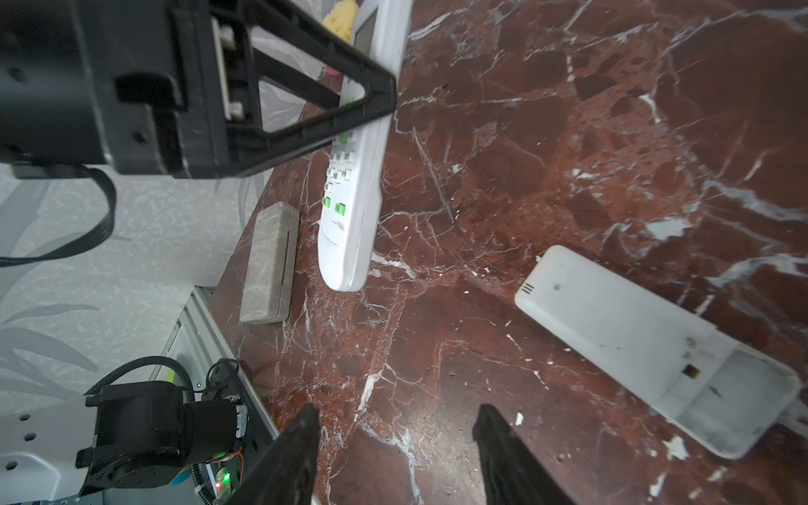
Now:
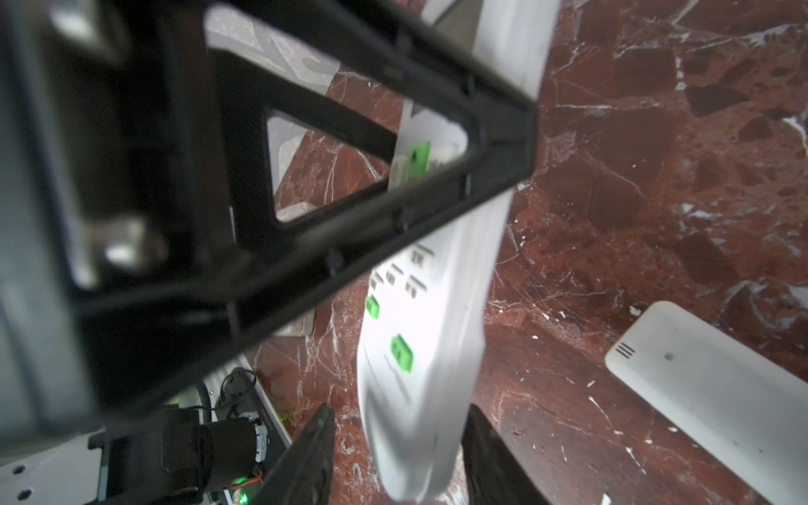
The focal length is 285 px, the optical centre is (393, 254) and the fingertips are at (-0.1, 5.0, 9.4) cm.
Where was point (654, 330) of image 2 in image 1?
[547, 268]
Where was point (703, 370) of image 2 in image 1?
[581, 293]
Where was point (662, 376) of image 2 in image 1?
[553, 303]
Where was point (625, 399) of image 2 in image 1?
[533, 331]
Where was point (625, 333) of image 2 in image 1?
[529, 275]
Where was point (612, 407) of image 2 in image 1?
[523, 340]
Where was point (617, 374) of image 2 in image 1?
[525, 311]
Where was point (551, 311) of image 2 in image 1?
[478, 269]
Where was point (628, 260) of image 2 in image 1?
[534, 219]
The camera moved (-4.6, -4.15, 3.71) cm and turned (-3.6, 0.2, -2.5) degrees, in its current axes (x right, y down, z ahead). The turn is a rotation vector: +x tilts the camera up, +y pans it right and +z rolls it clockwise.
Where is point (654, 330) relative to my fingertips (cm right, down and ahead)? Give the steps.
Same point in image 1: (547, 268)
Lens distortion: small
Corrected for the turn = (547, 268) rotated by (3.6, -0.2, 2.5) degrees = (545, 257)
Parallax in x = 545 - 654 = -109 px
Pixels from centre = 545 - 393 = 152 px
Depth = (focal length * move right - pixels from centre * move ahead) / parallax = (285 * (-4.6) - 152 * 3.71) / (-109) = (-1311 - 563.92) / (-109) = -1874.92 / (-109) = 17.2 cm
Right of the camera: about 15.8 cm
Down from the camera: about 4.3 cm
Offset = (right, down, depth) - fingertips = (15.8, 4.3, 17.2) - (-0.1, 5.0, 9.4) = (15.9, -0.7, 7.8) cm
Between the fingers? no
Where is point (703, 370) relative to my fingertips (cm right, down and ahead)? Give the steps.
Same point in image 1: (581, 293)
Lens distortion: small
Corrected for the turn = (581, 293) rotated by (3.6, -0.2, 2.5) degrees = (577, 283)
Parallax in x = 577 - 703 = -126 px
Pixels from centre = 577 - 393 = 184 px
Depth = (focal length * move right - pixels from centre * move ahead) / parallax = (285 * (-4.6) - 184 * 3.71) / (-126) = (-1311 - 682.64) / (-126) = -1993.64 / (-126) = 15.8 cm
Right of the camera: about 17.3 cm
Down from the camera: about 6.0 cm
Offset = (right, down, depth) - fingertips = (17.3, 6.0, 15.8) - (-0.1, 5.0, 9.4) = (17.4, 1.0, 6.4) cm
Between the fingers? no
